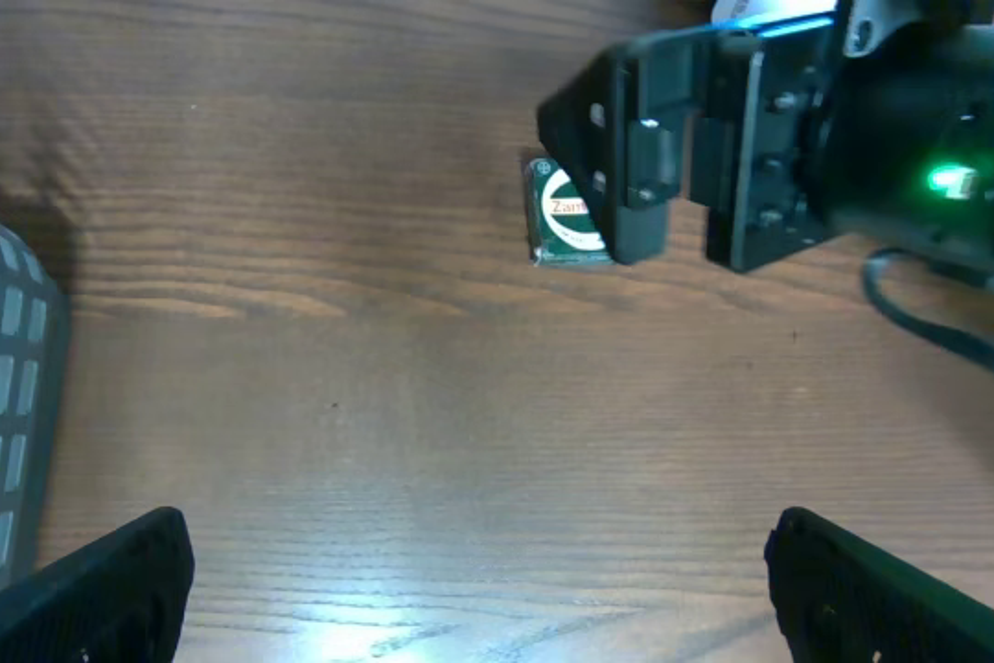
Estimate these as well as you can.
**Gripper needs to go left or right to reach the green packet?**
Right.

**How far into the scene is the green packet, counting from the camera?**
36.3 cm.

